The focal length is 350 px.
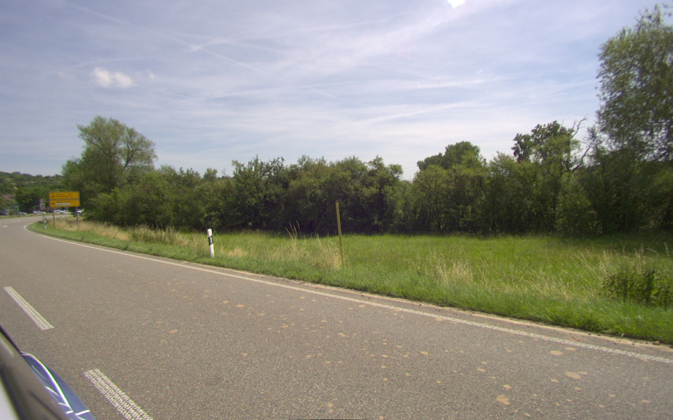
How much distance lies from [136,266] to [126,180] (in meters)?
51.5

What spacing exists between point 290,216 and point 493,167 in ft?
51.2

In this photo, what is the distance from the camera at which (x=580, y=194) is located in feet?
68.1

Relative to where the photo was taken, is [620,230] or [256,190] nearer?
[620,230]

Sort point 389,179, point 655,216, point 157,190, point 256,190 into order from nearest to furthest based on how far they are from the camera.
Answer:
point 655,216 < point 389,179 < point 256,190 < point 157,190

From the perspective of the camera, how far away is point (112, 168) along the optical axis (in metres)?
52.7

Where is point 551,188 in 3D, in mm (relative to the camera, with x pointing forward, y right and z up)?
(21670, 13664, 1242)

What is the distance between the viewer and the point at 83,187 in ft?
167

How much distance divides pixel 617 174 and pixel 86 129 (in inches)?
2484

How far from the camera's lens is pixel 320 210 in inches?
1005

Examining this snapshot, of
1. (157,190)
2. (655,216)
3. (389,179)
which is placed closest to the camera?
(655,216)

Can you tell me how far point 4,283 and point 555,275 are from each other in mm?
13897

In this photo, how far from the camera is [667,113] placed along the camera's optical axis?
17.9 metres

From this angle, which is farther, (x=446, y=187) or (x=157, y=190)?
(x=157, y=190)

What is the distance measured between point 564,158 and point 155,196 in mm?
36790

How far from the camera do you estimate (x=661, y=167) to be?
17.3 meters

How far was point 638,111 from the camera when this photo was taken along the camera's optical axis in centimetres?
1712

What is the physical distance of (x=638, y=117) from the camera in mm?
18753

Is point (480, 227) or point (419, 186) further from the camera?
point (419, 186)

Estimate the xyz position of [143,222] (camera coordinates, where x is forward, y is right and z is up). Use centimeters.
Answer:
(3867, -2078, -147)

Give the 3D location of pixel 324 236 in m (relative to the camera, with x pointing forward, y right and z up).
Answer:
(28.09, -0.53, -2.18)

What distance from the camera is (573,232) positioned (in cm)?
2112

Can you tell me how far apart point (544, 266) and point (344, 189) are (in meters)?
16.4
